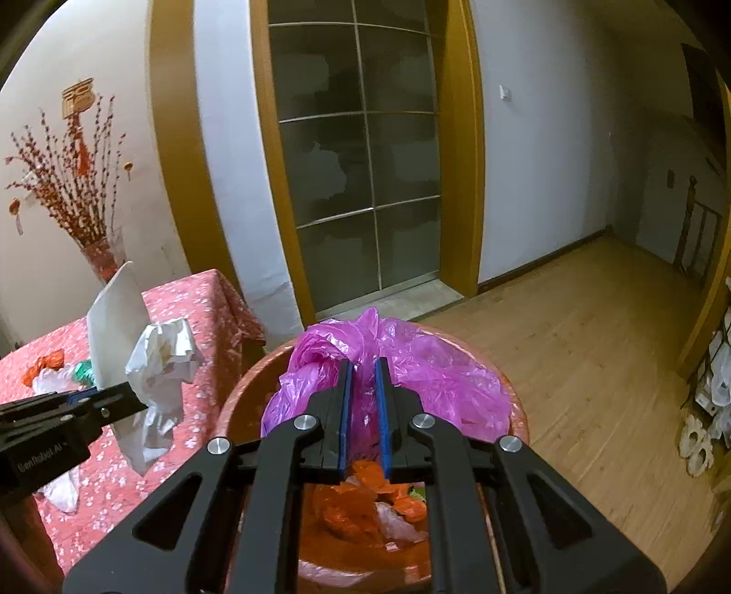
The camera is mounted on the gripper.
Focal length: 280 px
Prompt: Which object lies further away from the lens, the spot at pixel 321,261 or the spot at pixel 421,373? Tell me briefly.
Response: That's the spot at pixel 321,261.

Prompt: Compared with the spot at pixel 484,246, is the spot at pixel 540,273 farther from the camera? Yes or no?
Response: yes

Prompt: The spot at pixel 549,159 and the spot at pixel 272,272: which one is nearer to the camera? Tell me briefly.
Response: The spot at pixel 272,272 is closest.

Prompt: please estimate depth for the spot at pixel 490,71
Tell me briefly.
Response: 1.00 m.

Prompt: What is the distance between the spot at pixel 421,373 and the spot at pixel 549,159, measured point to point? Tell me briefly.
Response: It comes to 2.09 m.

